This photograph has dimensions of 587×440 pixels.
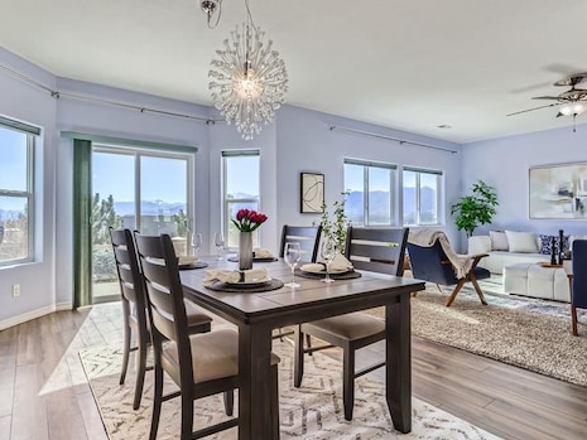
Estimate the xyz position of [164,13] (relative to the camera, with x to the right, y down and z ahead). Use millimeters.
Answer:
(-985, -1574, 2654)

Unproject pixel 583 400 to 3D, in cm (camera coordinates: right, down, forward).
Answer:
(167, 105, 233)

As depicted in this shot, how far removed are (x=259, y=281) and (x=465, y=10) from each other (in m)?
2.61

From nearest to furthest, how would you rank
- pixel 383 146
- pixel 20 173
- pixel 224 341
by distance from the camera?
1. pixel 224 341
2. pixel 20 173
3. pixel 383 146

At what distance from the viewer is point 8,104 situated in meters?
3.19

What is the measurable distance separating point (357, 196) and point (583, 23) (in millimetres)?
3613

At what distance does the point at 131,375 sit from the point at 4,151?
2644 millimetres

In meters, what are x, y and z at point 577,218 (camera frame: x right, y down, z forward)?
(4.76, -0.03, 6.75)

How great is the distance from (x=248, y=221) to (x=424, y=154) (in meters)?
6.28

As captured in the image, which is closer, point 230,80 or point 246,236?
point 246,236

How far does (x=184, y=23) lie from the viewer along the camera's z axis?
282 centimetres

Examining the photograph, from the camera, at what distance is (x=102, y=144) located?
404cm

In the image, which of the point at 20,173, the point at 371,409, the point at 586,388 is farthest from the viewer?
the point at 20,173

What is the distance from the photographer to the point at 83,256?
3.90 m

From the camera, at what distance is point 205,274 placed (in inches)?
76.9

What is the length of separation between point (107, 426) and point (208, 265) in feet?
3.36

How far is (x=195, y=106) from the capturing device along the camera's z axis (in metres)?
4.80

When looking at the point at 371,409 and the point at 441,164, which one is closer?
the point at 371,409

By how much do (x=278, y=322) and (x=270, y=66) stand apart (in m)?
1.90

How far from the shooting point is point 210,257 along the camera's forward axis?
2704mm

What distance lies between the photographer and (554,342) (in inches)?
131

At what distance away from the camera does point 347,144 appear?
597 centimetres

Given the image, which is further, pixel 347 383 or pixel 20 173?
pixel 20 173
